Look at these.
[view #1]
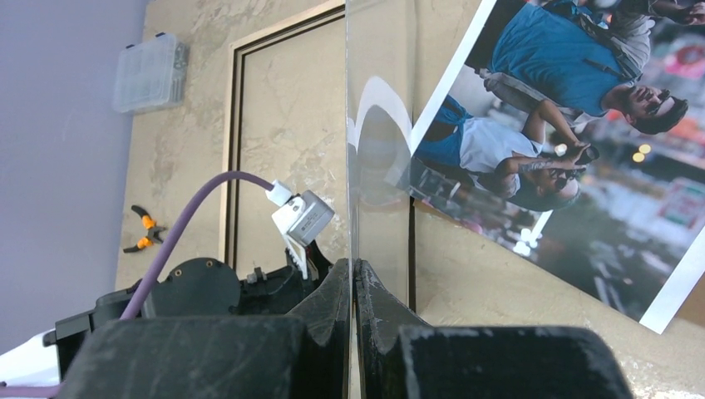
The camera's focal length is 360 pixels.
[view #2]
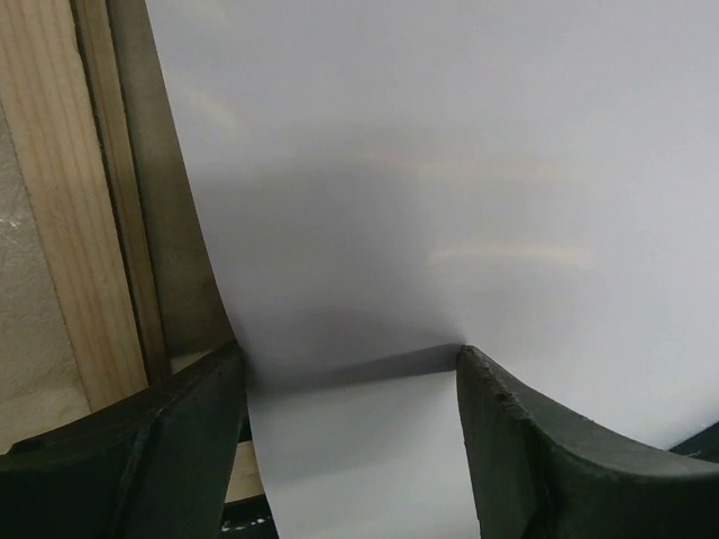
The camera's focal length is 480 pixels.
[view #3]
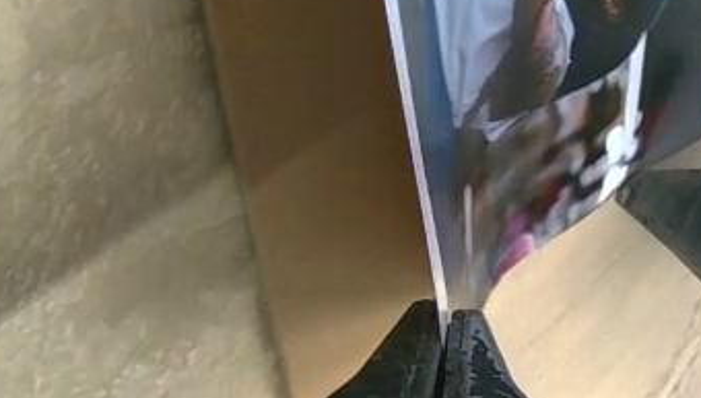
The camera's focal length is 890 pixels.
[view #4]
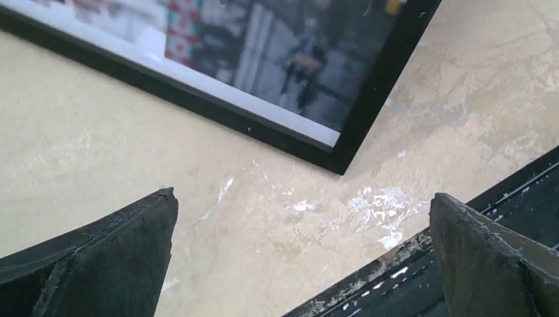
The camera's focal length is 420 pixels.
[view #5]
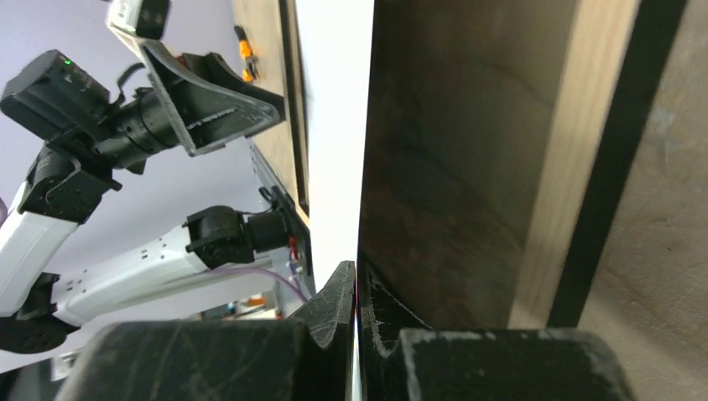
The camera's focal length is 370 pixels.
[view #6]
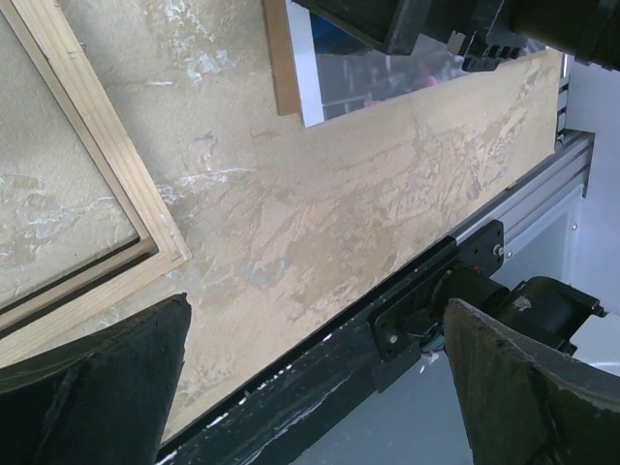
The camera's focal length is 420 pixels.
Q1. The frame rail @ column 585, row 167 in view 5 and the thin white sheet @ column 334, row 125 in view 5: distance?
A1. About 18.9 centimeters apart.

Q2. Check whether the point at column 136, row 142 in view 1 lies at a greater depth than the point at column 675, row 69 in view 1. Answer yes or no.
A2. Yes.

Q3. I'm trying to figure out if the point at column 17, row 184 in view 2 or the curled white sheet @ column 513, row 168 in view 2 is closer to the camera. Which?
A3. the point at column 17, row 184 in view 2

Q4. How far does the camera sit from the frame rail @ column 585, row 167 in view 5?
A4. 12.1 centimeters or so.

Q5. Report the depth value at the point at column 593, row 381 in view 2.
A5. That's 19.7 centimeters.

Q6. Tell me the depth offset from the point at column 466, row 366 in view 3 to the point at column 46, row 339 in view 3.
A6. That's about 4.5 centimeters.

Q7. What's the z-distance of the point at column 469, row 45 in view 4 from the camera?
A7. Roughly 42.2 centimeters from the viewpoint.

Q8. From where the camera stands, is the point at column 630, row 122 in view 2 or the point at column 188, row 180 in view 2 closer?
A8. The nearer one is the point at column 188, row 180 in view 2.

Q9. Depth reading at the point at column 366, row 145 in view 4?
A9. Estimated at 39.1 centimeters.

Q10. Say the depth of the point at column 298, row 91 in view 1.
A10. 55.7 centimeters or so.

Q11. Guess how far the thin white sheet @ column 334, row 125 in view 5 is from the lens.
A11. Maybe 27.8 centimeters.

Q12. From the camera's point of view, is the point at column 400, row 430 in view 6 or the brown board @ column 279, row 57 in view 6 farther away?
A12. The point at column 400, row 430 in view 6 is further.

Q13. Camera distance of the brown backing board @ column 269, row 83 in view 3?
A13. Estimated at 16.3 centimeters.

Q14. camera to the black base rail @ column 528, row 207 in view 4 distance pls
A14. Close to 39.0 centimeters.

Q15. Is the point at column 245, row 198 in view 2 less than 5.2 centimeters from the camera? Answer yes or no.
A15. No.

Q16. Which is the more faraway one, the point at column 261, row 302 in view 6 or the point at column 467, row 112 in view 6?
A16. The point at column 467, row 112 in view 6 is deeper.

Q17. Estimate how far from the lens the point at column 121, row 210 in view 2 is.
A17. 11.9 centimeters, roughly.

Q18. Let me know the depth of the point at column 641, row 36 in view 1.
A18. Its depth is about 33.1 centimeters.

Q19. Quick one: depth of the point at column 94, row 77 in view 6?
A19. It's about 19.5 centimeters away.

